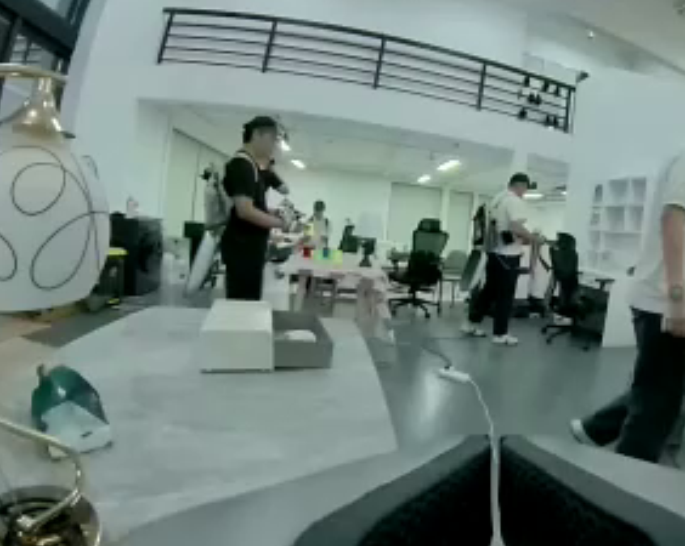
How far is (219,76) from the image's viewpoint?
4.57 meters

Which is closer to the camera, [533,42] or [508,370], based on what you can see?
[508,370]

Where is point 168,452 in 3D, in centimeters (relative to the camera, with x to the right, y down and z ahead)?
(-23.5, 22.5, 47.0)

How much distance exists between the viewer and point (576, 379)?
2281mm

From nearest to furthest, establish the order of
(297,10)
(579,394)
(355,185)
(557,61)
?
(579,394)
(297,10)
(557,61)
(355,185)

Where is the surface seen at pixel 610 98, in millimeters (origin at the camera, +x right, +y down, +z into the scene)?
(3188, -2279, 3461)

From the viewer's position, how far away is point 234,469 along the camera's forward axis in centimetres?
44.7

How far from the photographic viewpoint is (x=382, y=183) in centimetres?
736.4

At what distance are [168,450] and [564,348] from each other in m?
3.44

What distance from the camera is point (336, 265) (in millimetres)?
2340

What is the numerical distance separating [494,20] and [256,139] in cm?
442.7

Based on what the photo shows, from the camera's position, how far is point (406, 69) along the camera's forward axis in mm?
4550

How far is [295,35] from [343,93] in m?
1.07

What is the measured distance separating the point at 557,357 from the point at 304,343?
2.79 m

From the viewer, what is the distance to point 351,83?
453.6cm

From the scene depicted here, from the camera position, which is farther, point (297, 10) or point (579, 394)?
point (297, 10)

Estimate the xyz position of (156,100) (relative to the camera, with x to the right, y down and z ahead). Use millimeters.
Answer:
(-2501, -2122, 4638)

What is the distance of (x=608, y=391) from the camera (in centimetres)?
203.0

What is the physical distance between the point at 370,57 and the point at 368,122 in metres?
1.00

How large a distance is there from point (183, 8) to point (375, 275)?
4877mm

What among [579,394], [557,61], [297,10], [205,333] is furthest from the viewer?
[557,61]

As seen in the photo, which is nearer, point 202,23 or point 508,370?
point 508,370

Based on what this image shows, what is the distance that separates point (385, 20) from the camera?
455.7cm
